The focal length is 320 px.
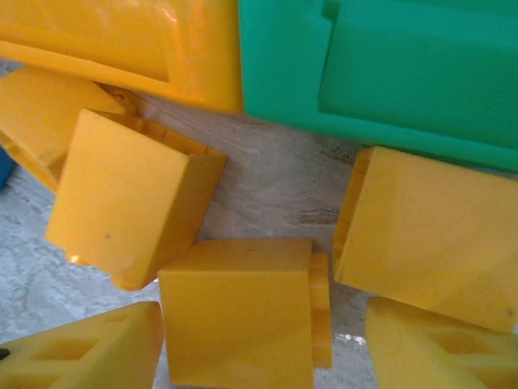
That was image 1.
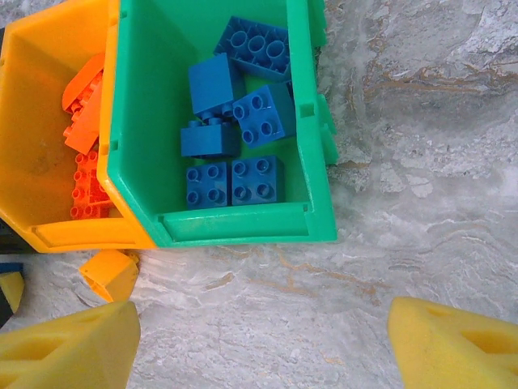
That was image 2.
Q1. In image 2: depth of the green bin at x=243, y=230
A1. 18.7 centimetres

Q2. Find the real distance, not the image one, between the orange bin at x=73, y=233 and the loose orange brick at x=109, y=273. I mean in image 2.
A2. 4.0 centimetres

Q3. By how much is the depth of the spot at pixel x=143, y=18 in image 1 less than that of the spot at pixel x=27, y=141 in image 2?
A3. 18.6 centimetres

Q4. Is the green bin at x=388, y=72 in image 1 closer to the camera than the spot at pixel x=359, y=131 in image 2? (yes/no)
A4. yes

